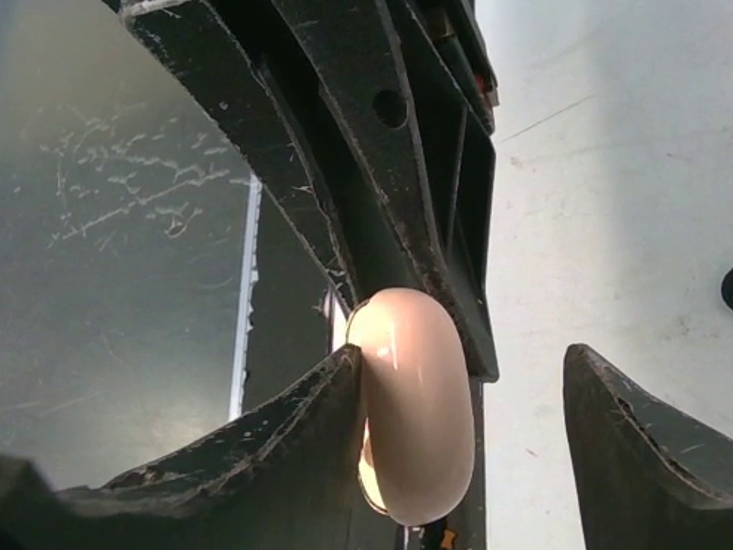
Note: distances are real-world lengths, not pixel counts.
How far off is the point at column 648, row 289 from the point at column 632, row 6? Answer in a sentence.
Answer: The vector from the point at column 632, row 6 to the point at column 648, row 289 has a length of 18.1 cm.
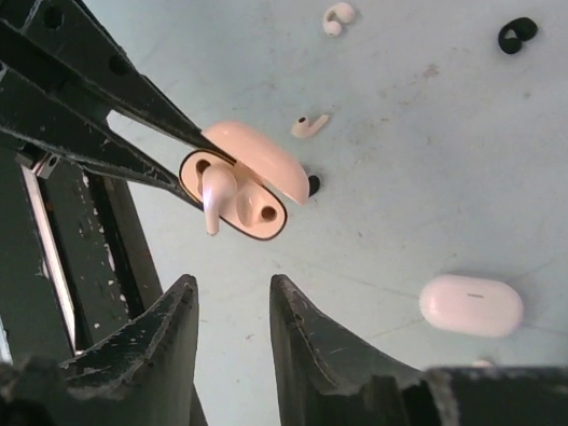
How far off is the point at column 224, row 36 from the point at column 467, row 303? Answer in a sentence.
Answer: The vector from the point at column 467, row 303 to the point at column 224, row 36 has a length of 29.0 cm.
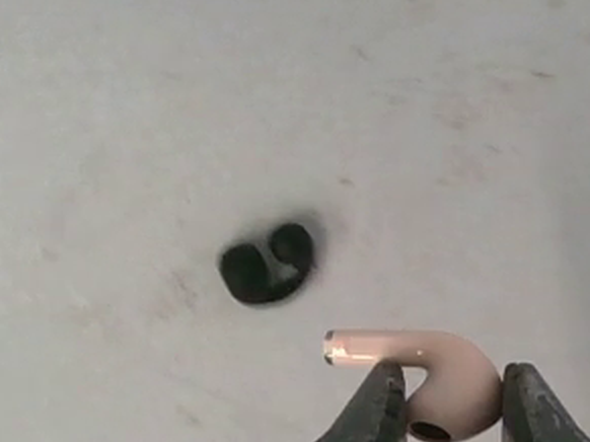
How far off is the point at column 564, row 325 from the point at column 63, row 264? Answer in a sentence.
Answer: The vector from the point at column 63, row 264 to the point at column 564, row 325 has a length of 14.6 cm.
